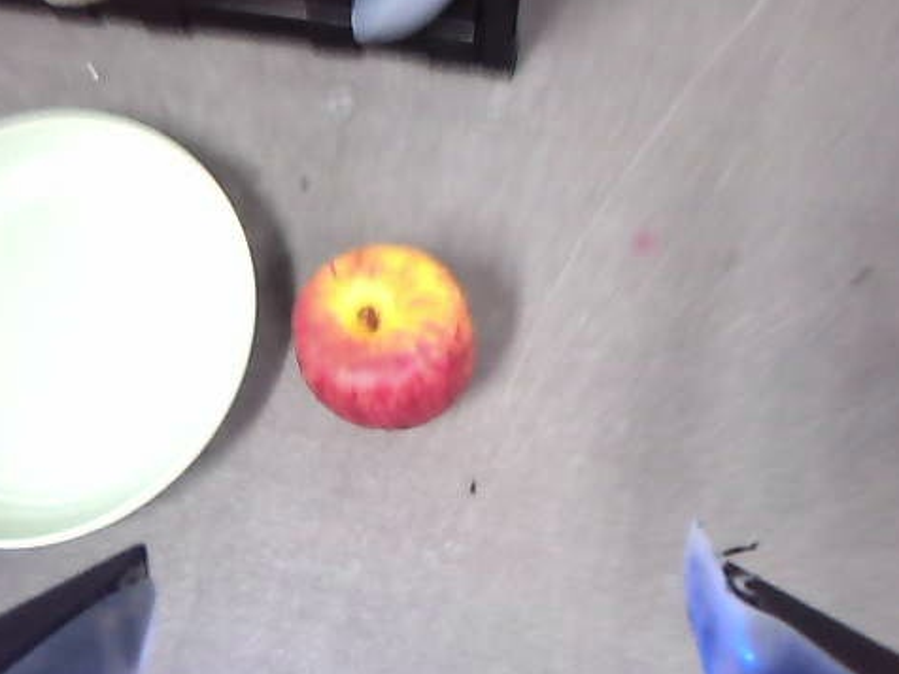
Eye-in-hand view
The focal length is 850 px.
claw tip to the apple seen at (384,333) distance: 19.1 cm
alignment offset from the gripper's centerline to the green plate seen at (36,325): left by 18.1 cm / down by 3.7 cm
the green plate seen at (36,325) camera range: 39.9 cm
